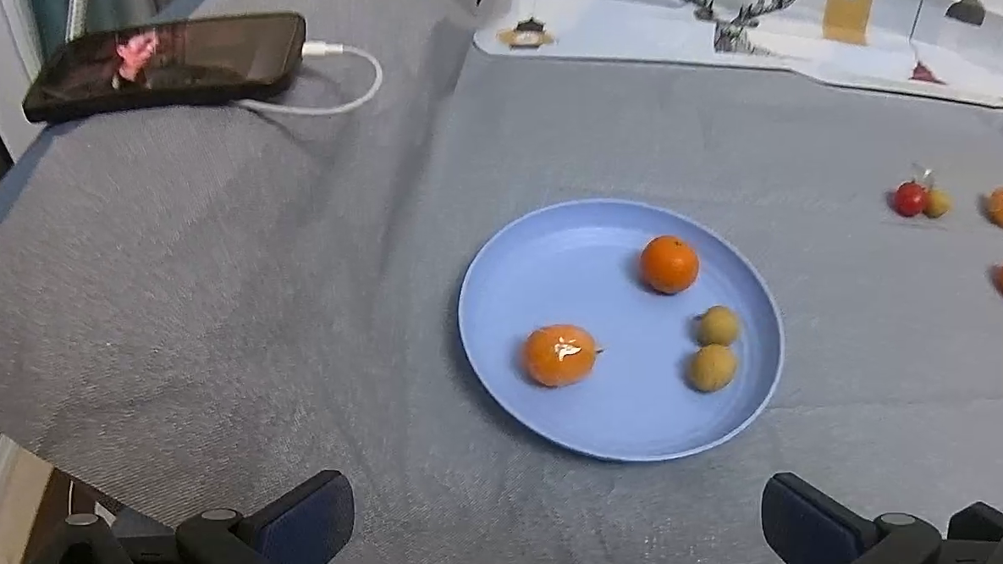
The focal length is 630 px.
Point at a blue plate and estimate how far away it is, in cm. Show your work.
Pixel: (559, 266)
Edge pixels: (460, 290), (781, 370)
Size in pixels = sqrt((781 - 460)**2 + (370 - 290)**2) = 331 px
True size ~ 19.8 cm
Depth = focal length * true size / size in pixels = 630 * 19.8 / 331 = 37.7 cm
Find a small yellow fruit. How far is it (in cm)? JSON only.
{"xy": [713, 365], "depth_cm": 36.3}
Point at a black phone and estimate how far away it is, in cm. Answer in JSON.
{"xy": [220, 59], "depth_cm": 27.0}
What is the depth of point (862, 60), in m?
0.65
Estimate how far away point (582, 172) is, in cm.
49.3
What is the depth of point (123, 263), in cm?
20.7
